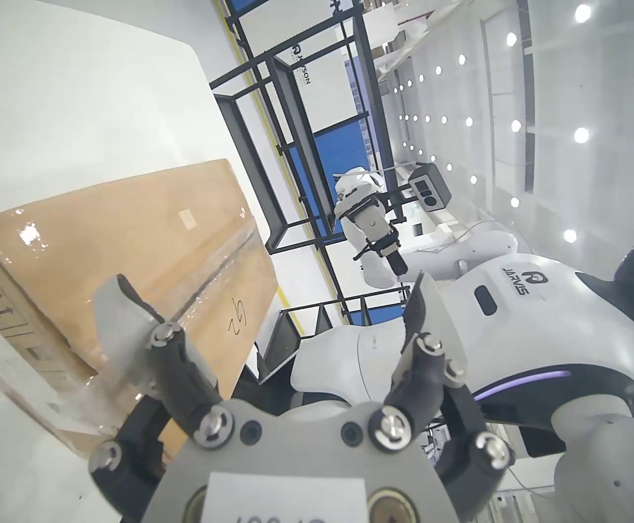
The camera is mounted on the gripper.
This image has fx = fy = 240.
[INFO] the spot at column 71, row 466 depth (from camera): 8.8 inches
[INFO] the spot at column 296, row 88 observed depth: 44.7 inches
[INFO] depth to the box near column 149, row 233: 8.0 inches
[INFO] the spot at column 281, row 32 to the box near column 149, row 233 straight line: 124.0 inches
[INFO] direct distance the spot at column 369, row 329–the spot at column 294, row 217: 112.0 inches
